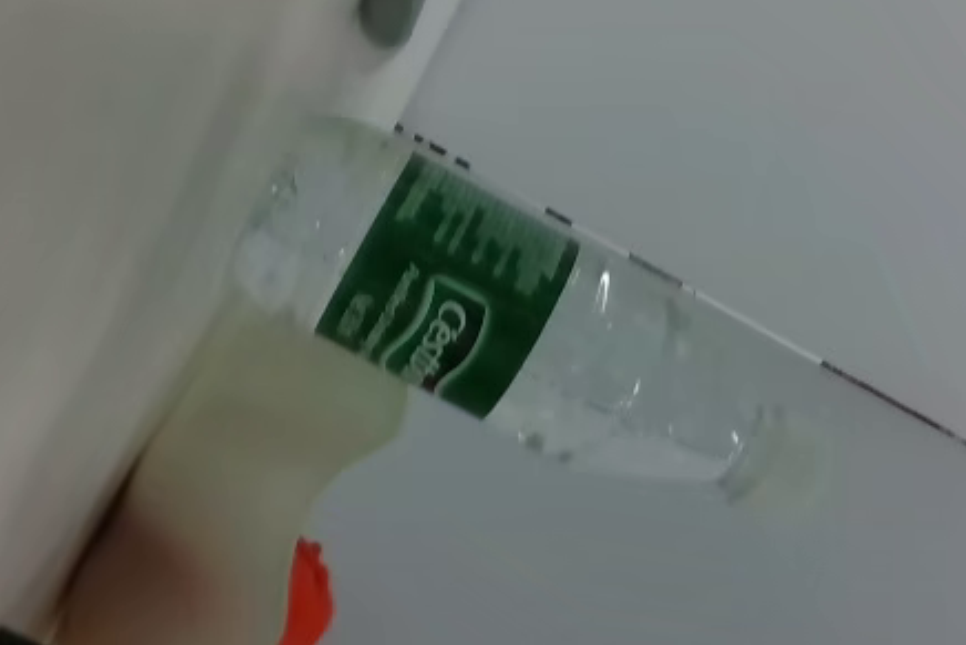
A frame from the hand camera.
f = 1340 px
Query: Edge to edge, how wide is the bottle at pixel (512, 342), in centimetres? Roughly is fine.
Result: 6 cm.
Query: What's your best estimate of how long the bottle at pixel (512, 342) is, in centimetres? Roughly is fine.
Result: 17 cm.
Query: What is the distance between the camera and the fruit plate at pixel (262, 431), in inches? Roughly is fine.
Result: 15 in.
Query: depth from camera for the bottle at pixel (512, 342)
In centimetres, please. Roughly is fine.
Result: 36 cm.
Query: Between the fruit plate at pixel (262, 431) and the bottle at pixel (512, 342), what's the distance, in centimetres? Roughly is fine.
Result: 8 cm.
